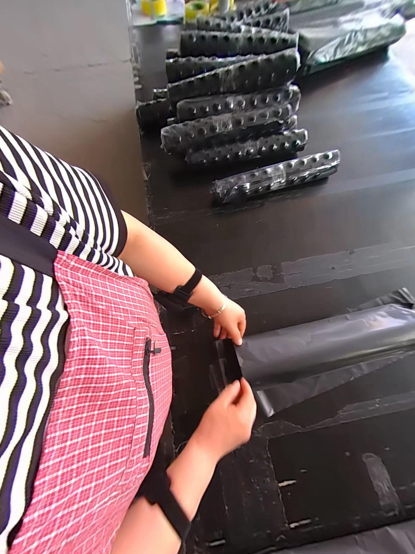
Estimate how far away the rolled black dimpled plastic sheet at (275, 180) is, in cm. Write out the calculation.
Edge pixels: (212, 195), (340, 160)
Real size ~ 43.0 cm
Apparent size = sqrt((340 - 212)**2 + (195 - 160)**2) = 133 px
Focal length ~ 190 px
Depth = focal length * real size / apparent size = 190 * 43.0 / 133 = 61.4 cm
